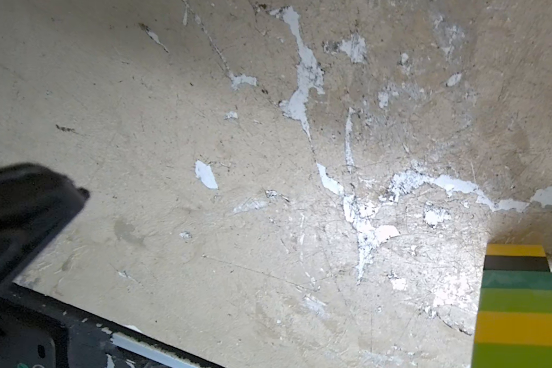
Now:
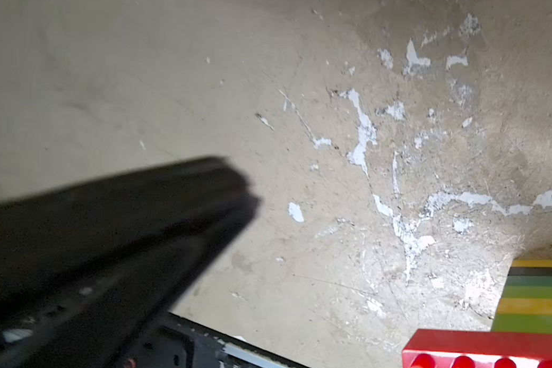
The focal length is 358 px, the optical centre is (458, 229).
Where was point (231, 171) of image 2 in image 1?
moved
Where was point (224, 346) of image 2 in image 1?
[112, 336]
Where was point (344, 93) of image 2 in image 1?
[277, 11]
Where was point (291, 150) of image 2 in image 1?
[196, 85]
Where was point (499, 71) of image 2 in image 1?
[505, 13]
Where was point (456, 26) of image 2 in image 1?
out of view
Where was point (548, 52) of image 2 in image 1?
out of view
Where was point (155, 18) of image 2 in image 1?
out of view
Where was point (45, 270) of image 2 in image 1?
moved
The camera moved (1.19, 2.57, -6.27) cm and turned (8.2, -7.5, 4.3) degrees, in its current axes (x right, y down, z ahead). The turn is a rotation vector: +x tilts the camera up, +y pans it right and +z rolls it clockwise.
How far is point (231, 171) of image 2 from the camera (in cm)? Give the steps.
Match in image 1: it moved, so can't triangulate
Depth ~ 6.9 cm
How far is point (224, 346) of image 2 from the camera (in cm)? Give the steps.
Match in image 1: (112, 336)
Lens distortion: small, but non-square pixels can throw off triangulation
Depth ~ 33.9 cm
